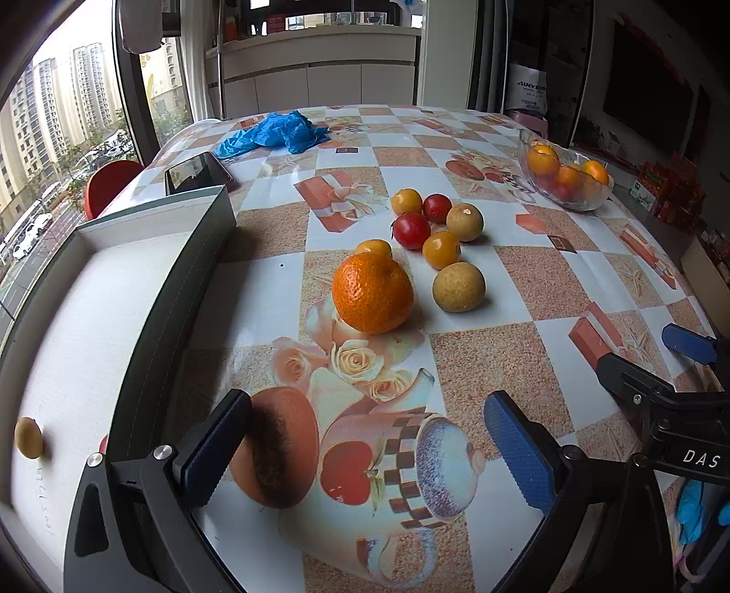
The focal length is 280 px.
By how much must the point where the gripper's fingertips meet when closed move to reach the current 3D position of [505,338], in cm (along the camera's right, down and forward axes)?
(7.1, -2.1, 0.3)

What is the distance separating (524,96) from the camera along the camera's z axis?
3.485 feet

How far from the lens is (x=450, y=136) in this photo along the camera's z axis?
0.346m

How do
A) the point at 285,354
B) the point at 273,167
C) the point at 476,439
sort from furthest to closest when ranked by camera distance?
1. the point at 273,167
2. the point at 285,354
3. the point at 476,439

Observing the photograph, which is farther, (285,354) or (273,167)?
(273,167)

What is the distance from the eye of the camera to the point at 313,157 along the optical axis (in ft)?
0.898

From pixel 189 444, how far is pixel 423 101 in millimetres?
1611

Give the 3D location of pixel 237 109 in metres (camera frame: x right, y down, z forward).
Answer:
(-0.719, -1.109, 1.124)

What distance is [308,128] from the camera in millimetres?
300

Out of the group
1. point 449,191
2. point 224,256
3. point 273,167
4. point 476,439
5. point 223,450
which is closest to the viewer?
point 223,450

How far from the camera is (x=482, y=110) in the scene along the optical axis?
1.158m

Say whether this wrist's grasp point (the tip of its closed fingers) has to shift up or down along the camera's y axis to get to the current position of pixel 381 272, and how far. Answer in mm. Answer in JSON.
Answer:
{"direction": "up", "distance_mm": 52}

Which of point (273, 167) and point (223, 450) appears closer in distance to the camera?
point (223, 450)

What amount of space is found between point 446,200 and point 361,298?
118 millimetres

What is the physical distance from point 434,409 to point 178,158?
1.604ft

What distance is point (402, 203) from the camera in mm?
182

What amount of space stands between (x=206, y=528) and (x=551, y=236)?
0.955ft

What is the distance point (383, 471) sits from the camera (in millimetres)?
96

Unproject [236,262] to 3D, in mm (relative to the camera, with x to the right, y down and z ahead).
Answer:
(-86, -32, 168)

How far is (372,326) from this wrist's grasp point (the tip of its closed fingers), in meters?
0.031

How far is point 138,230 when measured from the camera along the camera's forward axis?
184 mm

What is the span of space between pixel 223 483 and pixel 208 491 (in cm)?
3.2

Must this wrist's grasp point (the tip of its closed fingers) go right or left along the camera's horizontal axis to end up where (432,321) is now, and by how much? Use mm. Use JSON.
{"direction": "right", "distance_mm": 33}

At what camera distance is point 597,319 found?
0.464 feet

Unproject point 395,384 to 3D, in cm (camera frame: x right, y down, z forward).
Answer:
(1.2, 3.2, 12.0)

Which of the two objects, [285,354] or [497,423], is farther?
[285,354]

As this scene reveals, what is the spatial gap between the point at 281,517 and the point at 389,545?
0.137 feet
